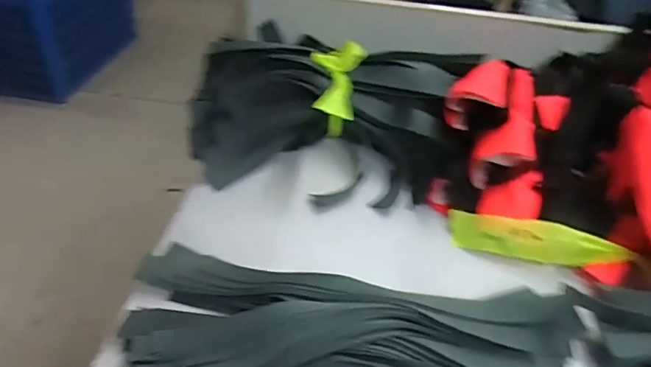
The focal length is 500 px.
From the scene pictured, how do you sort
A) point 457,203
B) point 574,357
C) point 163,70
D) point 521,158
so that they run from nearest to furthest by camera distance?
point 574,357 → point 521,158 → point 457,203 → point 163,70

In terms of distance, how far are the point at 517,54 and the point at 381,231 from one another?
1.281 feet

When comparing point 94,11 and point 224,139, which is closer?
point 224,139

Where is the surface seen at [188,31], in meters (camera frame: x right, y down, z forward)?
(-0.747, -0.827, 2.720)

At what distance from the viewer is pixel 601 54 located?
0.830m

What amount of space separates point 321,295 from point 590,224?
0.394 m

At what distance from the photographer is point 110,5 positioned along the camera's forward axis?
7.619 feet

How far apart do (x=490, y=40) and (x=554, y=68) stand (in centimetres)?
12.1

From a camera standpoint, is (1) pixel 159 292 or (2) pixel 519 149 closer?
(1) pixel 159 292

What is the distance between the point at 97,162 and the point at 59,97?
0.319 m

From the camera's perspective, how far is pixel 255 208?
2.394 feet

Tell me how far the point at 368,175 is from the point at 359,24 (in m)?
0.301

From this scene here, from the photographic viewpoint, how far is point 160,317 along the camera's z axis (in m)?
0.539

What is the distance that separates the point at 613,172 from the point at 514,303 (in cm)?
23.2

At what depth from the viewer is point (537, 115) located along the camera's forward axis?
2.382 feet

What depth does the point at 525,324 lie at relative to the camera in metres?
0.564

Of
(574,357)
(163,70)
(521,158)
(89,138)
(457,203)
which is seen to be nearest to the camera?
(574,357)

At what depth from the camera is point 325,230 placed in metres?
0.707

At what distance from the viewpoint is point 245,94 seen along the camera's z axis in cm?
75.6

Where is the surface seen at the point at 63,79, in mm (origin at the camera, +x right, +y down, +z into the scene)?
(-1039, -411, 1985)

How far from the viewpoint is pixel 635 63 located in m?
0.768

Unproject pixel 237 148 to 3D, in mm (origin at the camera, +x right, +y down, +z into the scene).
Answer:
(-131, -52, 746)

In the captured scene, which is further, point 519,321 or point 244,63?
point 244,63
